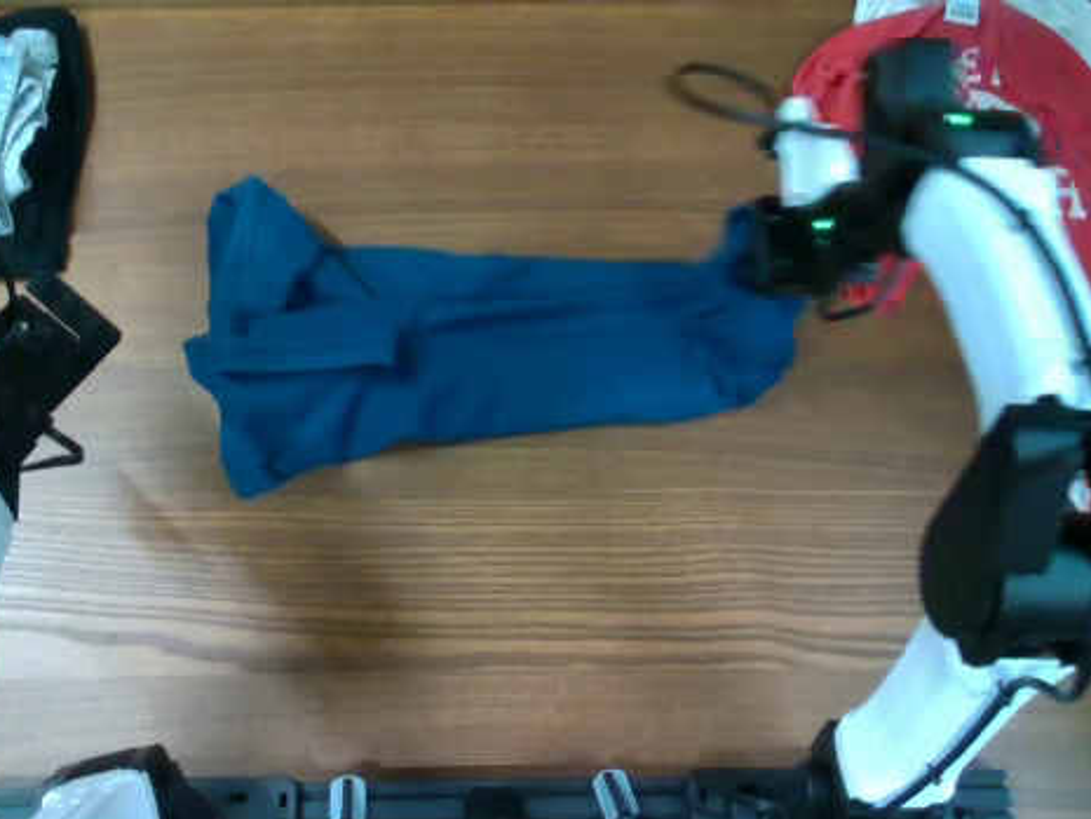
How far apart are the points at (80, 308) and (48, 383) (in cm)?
5.8
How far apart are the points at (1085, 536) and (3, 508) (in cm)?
51.8
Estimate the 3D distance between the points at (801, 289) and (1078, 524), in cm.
31.0
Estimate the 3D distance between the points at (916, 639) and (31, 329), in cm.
57.0
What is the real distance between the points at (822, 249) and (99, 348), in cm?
49.8
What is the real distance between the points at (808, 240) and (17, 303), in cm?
53.1
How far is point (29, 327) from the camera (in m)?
0.695
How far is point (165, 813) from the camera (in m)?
0.693
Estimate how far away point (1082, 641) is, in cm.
50.3
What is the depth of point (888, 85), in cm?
67.7
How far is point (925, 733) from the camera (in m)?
0.594
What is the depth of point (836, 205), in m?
0.726
